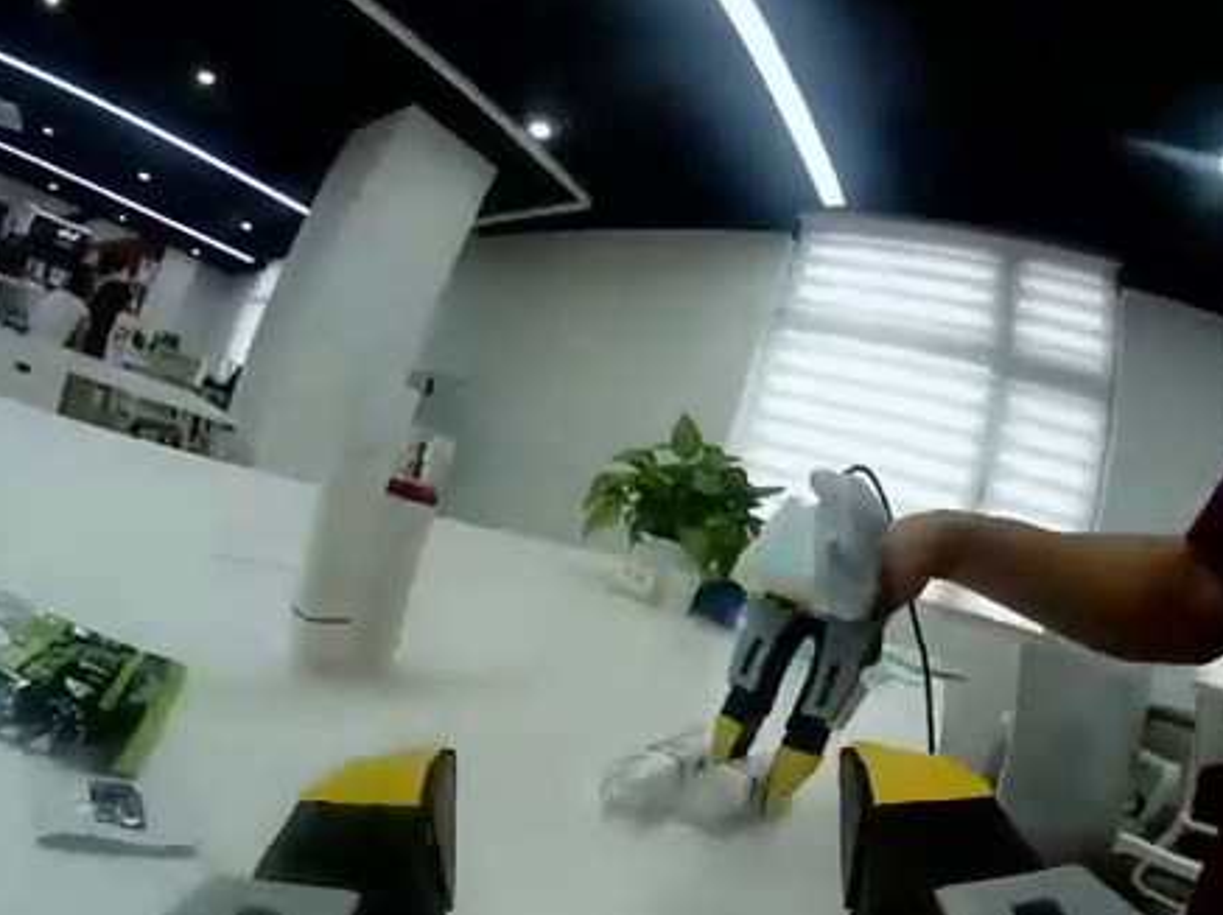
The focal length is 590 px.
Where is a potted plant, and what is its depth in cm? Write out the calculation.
Pixel: (684, 499)
Edge pixels: (636, 557), (723, 451)
Apparent size = √((723 − 636)² + (557 − 451)²) = 137 px
Actual size ≈ 27.7 cm
Depth = focal length × actual size ÷ apparent size = 590 × 27.7 ÷ 137 = 119.3 cm
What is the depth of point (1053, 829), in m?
0.675
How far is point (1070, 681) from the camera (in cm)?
79.1
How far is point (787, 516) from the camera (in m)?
0.329
